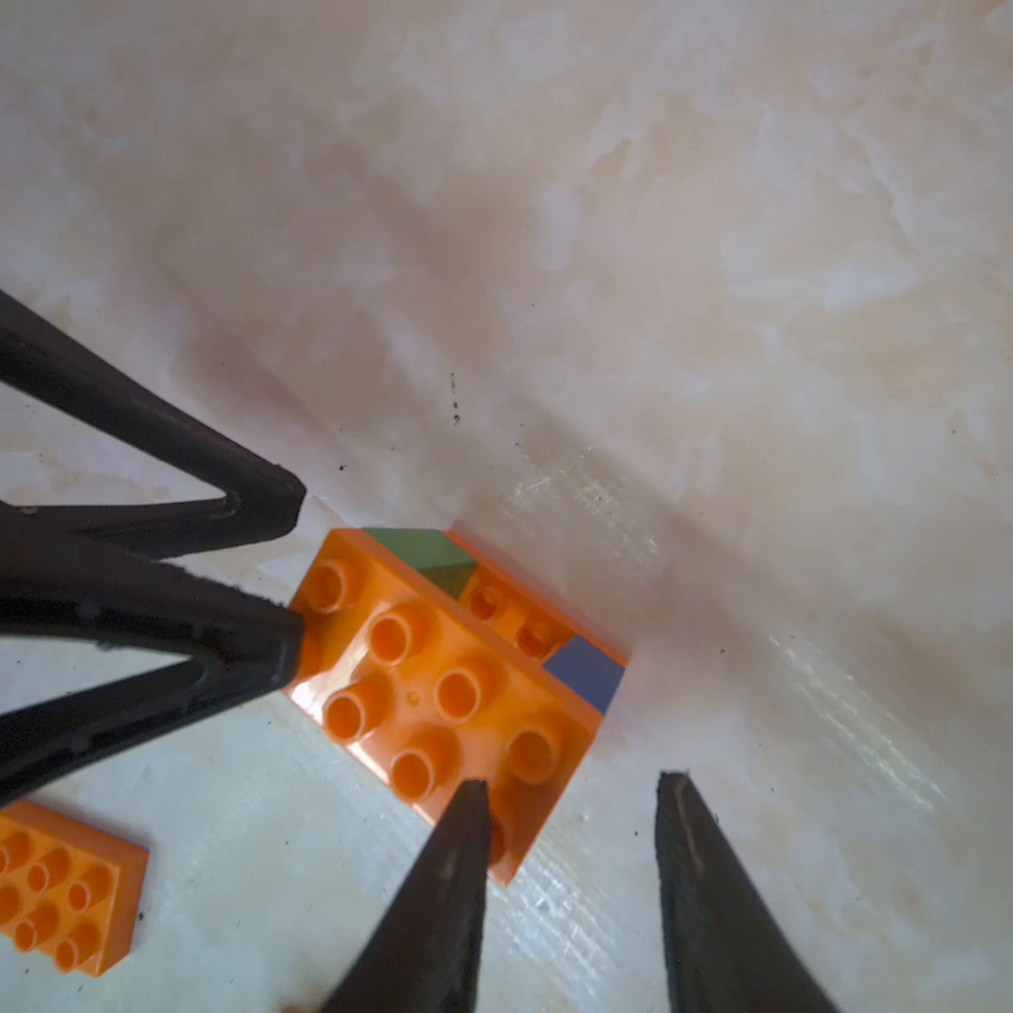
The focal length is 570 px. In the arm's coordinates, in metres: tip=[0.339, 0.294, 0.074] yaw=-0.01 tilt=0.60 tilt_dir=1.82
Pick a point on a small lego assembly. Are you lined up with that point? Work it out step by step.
Small lego assembly: at (43, 884)
Spot straight below the gripper: (573, 807)
Gap right in the picture ≈ -0.174 m
Gap up in the picture ≈ -0.054 m
Picture right, in the arm's axes = (cos(yaw), sin(yaw)) = (cos(-0.01), sin(-0.01)) = (1.000, -0.010)
Picture up, in the arm's axes = (-sin(yaw), cos(yaw)) = (0.010, 1.000)
Move = gap right * picture right + gap up * picture up = -0.174 * (1.000, -0.010) + (-0.054) * (0.010, 1.000) = (-0.175, -0.052) m
Target = tip + move = (0.339, 0.294) + (-0.175, -0.052) = (0.164, 0.242) m
Length of the move = sqrt((-0.175)^2 + (-0.052)^2) = 0.183 m
Lined up (within 0.02 m)? 0.183 >= 0.02, so no
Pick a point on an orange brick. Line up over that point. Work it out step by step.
Orange brick: at (448, 708)
Spot straight below the gripper: (573, 807)
Gap right in the picture ≈ -0.023 m
Gap up in the picture ≈ 0.015 m
Picture right, in the arm's axes = (cos(yaw), sin(yaw)) = (cos(-0.01), sin(-0.01)) = (1.000, -0.010)
Picture up, in the arm's axes = (-sin(yaw), cos(yaw)) = (0.010, 1.000)
Move = gap right * picture right + gap up * picture up = -0.023 * (1.000, -0.010) + 0.015 * (0.010, 1.000) = (-0.023, 0.015) m
Target = tip + move = (0.339, 0.294) + (-0.023, 0.015) = (0.316, 0.309) m
Length of the move = sqrt((-0.023)^2 + 0.015^2) = 0.027 m
Already lined up (within 0.02 m)? 0.027 >= 0.02, so no
